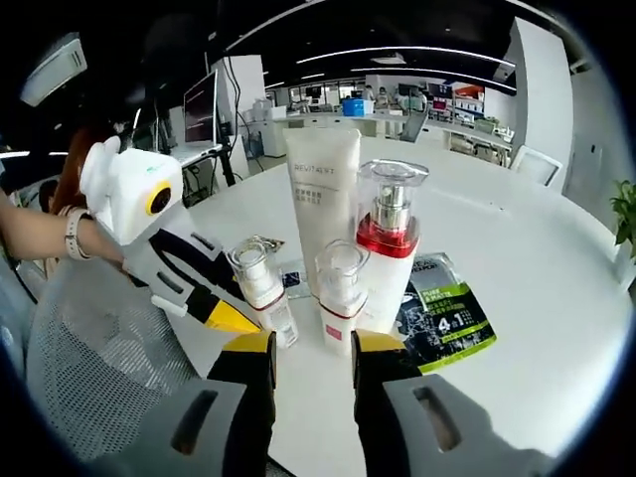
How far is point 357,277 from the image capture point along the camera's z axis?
0.384 feet

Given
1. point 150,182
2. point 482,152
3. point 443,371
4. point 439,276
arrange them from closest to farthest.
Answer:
1. point 150,182
2. point 443,371
3. point 439,276
4. point 482,152

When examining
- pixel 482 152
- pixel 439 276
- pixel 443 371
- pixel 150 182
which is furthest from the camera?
pixel 482 152

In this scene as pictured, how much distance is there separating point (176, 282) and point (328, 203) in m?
0.134

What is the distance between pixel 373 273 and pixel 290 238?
228 mm

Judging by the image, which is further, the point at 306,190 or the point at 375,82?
the point at 375,82

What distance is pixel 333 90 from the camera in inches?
173.30

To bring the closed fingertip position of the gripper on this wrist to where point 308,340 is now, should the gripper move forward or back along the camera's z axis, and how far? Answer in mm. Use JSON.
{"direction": "forward", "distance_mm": 70}

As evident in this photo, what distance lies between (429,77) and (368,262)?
5.793 meters

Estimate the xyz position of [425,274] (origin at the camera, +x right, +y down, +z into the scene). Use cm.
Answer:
(14.3, 4.7, 24.3)

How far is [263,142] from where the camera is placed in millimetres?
3433

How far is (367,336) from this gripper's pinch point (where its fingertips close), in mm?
34

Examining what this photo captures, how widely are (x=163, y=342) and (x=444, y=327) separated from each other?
1.092ft

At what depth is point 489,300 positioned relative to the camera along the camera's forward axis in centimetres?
19.1

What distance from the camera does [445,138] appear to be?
1818 mm

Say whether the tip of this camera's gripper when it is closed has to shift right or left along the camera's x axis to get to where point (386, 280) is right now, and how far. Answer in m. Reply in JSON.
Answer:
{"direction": "right", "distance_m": 0.035}

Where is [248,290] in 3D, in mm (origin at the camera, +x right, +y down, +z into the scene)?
(-45, 35, 133)

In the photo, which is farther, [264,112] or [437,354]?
[264,112]

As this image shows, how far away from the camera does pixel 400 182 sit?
0.099m

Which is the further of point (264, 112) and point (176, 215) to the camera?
point (264, 112)

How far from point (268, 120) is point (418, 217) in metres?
3.556

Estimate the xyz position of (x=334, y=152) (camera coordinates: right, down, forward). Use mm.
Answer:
(11, -51, 117)

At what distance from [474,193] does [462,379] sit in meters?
0.484

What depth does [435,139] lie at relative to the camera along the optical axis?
178.9cm

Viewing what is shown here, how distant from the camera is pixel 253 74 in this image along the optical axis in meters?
3.189

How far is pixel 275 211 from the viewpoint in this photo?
0.430m

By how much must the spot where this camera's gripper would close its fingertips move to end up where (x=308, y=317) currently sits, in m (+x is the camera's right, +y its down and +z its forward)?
(-0.019, 0.032, 0.093)
